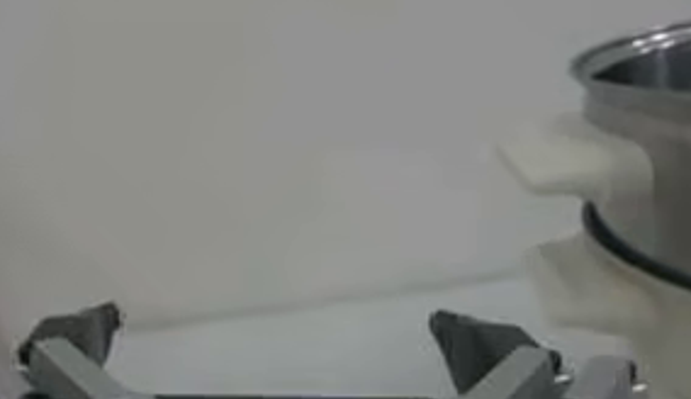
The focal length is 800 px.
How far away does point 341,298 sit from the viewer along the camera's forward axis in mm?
710

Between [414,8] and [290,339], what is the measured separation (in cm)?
28.6

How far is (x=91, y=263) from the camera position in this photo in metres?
0.702

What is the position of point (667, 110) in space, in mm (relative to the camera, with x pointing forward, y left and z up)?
(304, -116, 33)

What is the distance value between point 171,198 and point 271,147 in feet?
0.324

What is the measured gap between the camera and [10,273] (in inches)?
27.66

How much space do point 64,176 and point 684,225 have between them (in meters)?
0.523

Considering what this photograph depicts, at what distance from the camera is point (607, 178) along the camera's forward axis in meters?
0.322

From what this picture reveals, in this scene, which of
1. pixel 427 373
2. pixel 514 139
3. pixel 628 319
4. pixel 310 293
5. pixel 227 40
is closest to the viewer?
pixel 628 319

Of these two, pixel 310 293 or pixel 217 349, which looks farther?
pixel 310 293

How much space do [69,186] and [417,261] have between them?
31.0 cm

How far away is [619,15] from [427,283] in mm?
269

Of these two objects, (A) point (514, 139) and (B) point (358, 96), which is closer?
(A) point (514, 139)

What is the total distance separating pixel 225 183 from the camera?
0.686 metres

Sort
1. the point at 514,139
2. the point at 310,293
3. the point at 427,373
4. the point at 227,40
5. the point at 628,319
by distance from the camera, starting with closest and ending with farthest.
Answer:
the point at 628,319, the point at 514,139, the point at 427,373, the point at 227,40, the point at 310,293

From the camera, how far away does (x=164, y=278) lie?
707mm

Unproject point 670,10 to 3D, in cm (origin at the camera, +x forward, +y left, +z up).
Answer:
(65.7, -25.5, 15.0)

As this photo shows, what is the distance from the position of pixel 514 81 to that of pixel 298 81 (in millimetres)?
177

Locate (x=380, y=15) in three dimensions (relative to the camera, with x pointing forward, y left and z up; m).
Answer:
(0.654, -0.027, 0.150)

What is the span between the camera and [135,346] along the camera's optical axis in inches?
26.81

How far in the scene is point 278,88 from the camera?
2.188 ft

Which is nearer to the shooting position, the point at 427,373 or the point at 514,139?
the point at 514,139

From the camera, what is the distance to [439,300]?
682 mm
